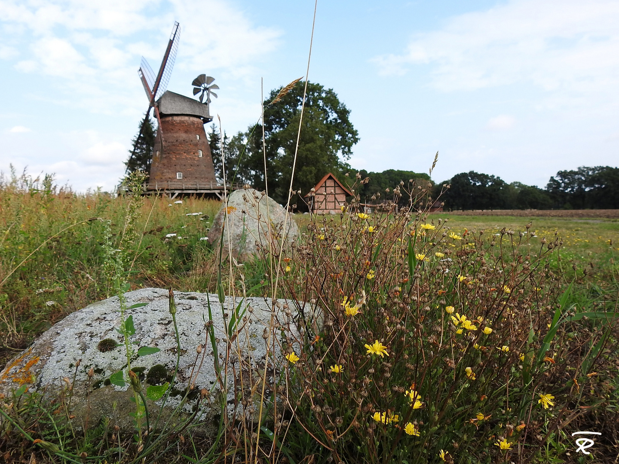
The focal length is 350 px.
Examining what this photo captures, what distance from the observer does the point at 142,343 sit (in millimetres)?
2111

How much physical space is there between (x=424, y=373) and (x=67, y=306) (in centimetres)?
310

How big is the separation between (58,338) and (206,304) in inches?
35.1

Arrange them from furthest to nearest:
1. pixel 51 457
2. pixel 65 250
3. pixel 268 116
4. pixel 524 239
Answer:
pixel 268 116, pixel 524 239, pixel 65 250, pixel 51 457

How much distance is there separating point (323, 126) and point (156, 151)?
42.1 feet

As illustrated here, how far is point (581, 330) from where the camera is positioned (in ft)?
8.87

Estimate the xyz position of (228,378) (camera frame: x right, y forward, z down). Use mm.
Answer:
(-446, 1931, 801)

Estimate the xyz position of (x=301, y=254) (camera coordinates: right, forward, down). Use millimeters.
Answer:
(-42, 1986, 127)

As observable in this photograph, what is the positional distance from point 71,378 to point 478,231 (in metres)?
8.38

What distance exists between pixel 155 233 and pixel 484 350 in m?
5.40

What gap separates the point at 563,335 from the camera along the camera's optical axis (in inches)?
79.5

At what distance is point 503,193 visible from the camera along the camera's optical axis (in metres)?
68.6

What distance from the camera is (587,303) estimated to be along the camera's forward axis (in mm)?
3215

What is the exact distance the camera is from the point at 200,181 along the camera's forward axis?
2533cm

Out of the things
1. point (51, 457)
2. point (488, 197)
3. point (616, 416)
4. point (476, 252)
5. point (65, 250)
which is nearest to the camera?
point (51, 457)

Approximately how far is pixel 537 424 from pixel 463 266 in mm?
901

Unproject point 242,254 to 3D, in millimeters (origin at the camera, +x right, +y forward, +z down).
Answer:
(-952, 5023, 315)

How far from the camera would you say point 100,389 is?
6.21ft

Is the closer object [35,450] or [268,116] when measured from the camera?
[35,450]

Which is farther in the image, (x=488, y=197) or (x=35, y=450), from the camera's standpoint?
(x=488, y=197)

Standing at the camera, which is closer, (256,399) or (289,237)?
(256,399)

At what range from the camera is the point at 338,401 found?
159cm

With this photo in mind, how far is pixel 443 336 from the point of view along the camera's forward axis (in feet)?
5.70
